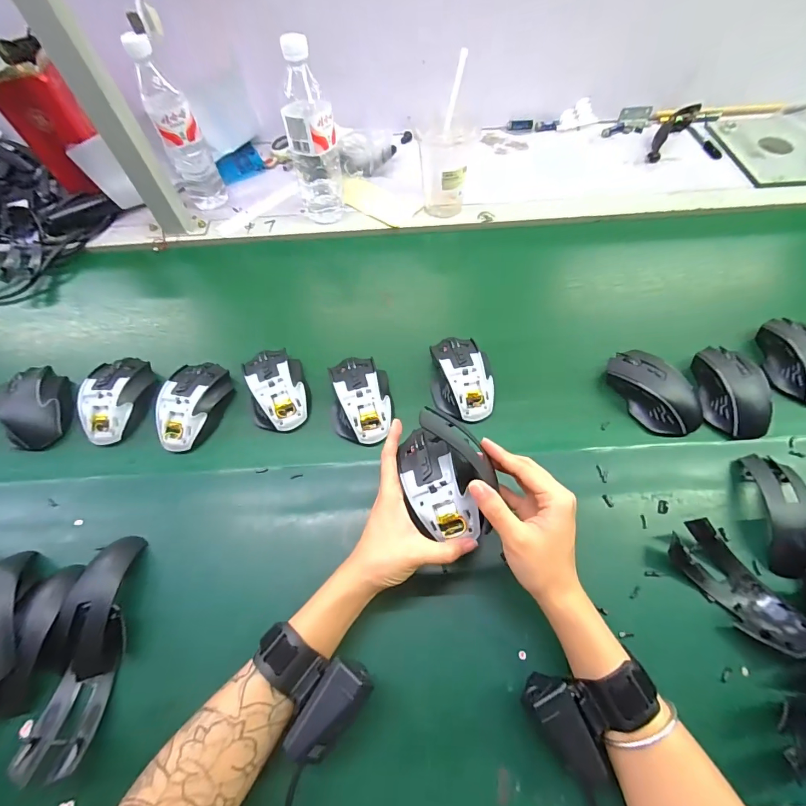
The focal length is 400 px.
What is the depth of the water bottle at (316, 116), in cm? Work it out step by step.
Edges: (289, 32), (330, 222)
Physical span ≈ 28.5 cm
Span in pixels = sqrt((330 - 289)^2 + (222 - 32)^2) = 194 px
Depth = focal length * physical span / span in pixels = 400 * 28.5 / 194 = 58.8 cm
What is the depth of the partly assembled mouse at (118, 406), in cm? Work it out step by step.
Edges: (137, 358), (90, 442)
Physical span ≈ 12.0 cm
Span in pixels = sqrt((137 - 90)^2 + (442 - 358)^2) = 96 px
Depth = focal length * physical span / span in pixels = 400 * 12.0 / 96 = 50.0 cm
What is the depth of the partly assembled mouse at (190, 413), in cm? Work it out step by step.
Edges: (187, 365), (187, 452)
Physical span ≈ 10.5 cm
Span in pixels = 452 - 365 = 87 px
Depth = focal length * physical span / span in pixels = 400 * 10.5 / 87 = 48.3 cm
